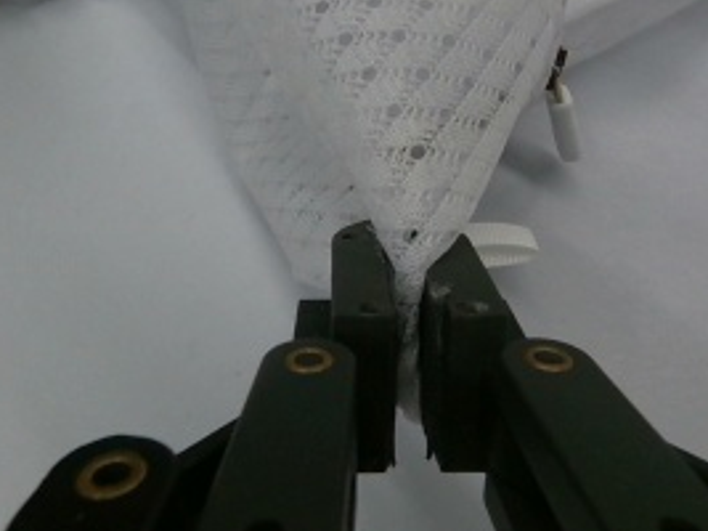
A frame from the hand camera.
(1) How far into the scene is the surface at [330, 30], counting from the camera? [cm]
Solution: About 11.3 cm
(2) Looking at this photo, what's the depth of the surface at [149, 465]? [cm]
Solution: About 6.0 cm
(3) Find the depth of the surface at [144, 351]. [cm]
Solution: About 14.8 cm
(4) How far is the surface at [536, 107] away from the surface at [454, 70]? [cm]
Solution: About 5.6 cm
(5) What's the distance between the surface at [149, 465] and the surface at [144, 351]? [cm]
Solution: About 9.4 cm
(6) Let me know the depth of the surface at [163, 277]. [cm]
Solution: About 15.5 cm
